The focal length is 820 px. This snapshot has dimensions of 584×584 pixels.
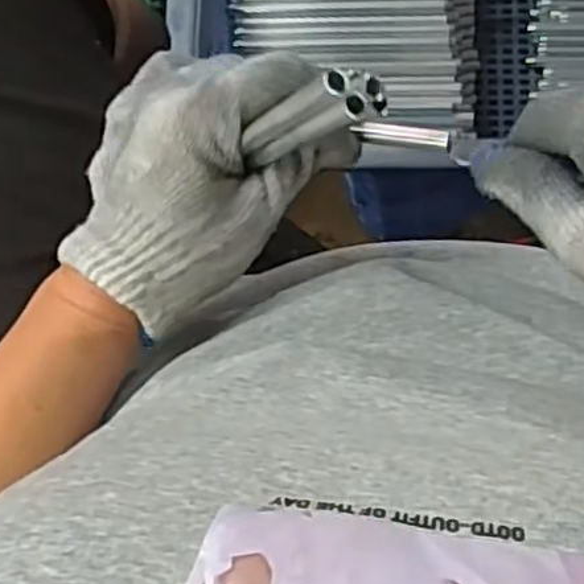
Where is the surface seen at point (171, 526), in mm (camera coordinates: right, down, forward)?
(-28, 55, 198)

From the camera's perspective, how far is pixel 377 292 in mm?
322

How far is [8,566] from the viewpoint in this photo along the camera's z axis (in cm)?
19.5

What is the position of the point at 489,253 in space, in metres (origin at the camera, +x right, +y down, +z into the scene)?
(0.097, -0.019, 0.394)

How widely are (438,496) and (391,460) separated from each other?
1.7 centimetres

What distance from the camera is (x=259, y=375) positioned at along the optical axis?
0.268 m

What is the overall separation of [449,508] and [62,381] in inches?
6.92

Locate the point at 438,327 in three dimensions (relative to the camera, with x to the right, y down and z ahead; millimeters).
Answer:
(56, 13, 310)

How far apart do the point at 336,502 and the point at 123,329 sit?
0.149 m

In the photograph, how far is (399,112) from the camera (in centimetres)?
53.9

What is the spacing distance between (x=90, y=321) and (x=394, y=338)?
11.6 cm

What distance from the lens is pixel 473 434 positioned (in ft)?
0.787

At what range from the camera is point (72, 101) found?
44.4cm

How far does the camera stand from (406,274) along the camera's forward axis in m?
0.328

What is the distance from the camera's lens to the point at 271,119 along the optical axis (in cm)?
31.9

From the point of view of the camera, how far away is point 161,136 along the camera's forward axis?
31.5cm

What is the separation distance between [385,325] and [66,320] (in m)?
0.122
